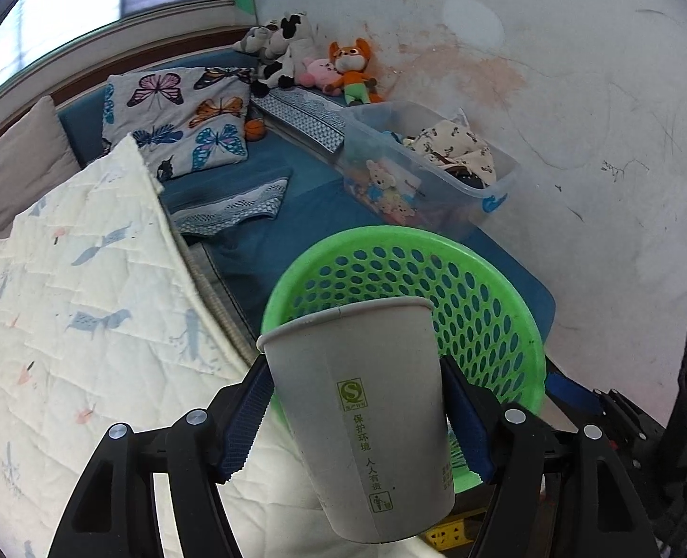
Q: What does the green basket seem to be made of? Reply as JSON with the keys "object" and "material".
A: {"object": "green basket", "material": "plastic"}
Q: So which is further, the surface at 169,304 or the surface at 169,230?
A: The surface at 169,230
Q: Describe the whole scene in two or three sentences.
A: A black gripper holds a white cup above a bright green basket with holes in it. A pale quilt with animal prints is on the left, and behind it are a butterfly-patterned pillow, some stuffed toys and a clear storage bin on a blue surface. The wall on the right is scuffed and marked.
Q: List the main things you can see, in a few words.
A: Cup, gripper, basket, quilt, pillows, stuffed toys, storage bin
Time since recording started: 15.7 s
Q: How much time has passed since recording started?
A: 15.7 seconds have passed since recording started.
Q: Can you tell if the surface at 554,330 is more than 60 cm away from the camera? Reply YES or NO.
A: YES
